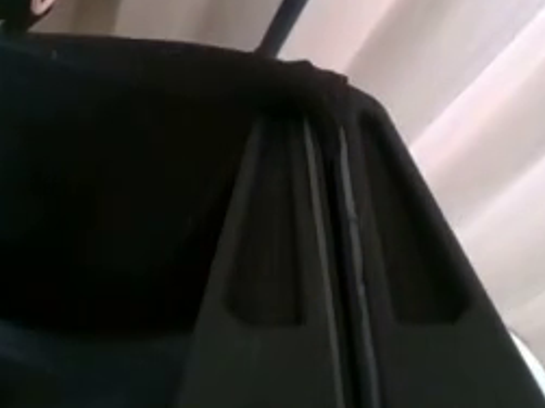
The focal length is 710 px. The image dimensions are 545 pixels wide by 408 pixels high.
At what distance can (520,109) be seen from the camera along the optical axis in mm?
853

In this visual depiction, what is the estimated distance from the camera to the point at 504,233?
1.05 m

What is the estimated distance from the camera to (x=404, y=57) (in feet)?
2.75

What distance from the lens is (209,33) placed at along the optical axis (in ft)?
2.80

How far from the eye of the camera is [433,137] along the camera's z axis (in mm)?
933

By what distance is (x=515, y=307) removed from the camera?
1.18m

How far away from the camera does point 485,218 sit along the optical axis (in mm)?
1032

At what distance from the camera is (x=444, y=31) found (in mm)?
792

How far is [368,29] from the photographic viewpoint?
818 millimetres
